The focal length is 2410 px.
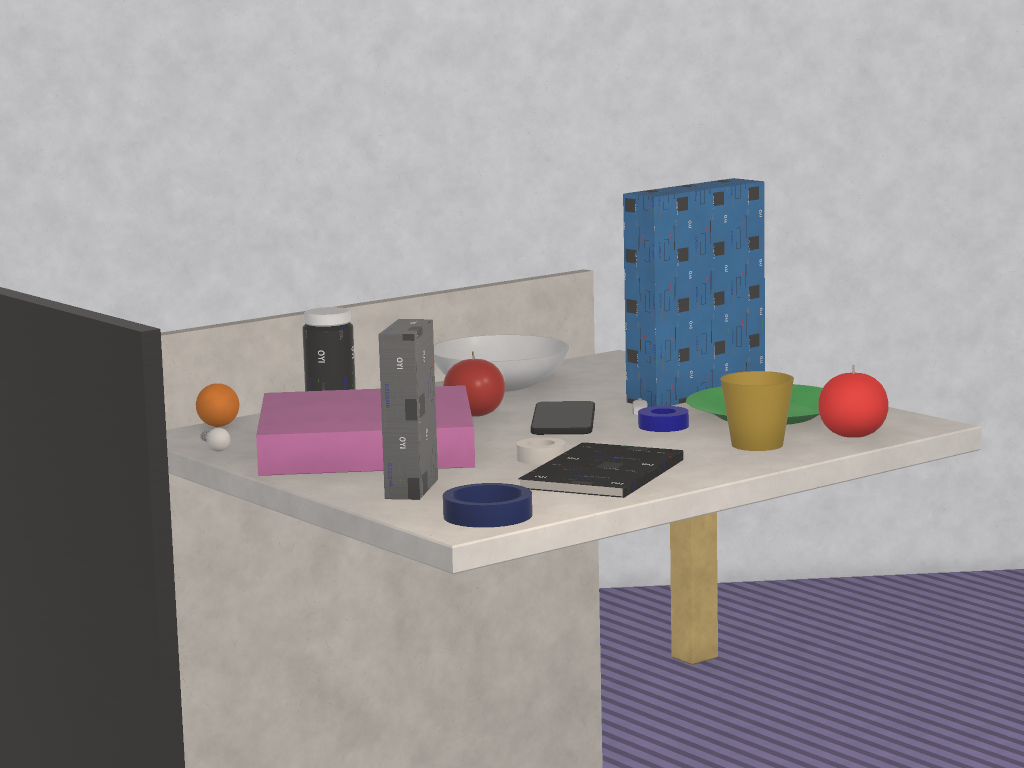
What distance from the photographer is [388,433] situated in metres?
2.617

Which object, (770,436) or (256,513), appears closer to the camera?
(770,436)

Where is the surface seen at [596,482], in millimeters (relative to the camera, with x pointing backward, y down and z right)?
(-2636, 108, 92)

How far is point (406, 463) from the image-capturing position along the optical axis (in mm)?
2620

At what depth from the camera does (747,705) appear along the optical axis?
4.610 m

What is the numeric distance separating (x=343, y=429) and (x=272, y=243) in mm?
2471

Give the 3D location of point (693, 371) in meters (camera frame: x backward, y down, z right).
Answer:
(-3.079, -0.016, 0.232)

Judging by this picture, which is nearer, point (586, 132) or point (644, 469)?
point (644, 469)

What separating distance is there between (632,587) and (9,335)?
3.138 m

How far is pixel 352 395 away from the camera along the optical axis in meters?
2.943

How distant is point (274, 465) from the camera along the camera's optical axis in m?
2.751

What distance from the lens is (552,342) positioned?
3.254 m

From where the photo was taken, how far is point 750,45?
517.5 centimetres

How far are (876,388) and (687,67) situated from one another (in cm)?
243.7

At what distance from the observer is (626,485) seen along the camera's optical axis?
8.595ft

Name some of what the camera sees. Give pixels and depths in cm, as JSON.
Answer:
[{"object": "box", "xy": [693, 287], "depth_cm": 305.8}]

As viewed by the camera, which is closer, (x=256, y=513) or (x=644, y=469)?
(x=644, y=469)

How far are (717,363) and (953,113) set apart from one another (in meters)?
2.311
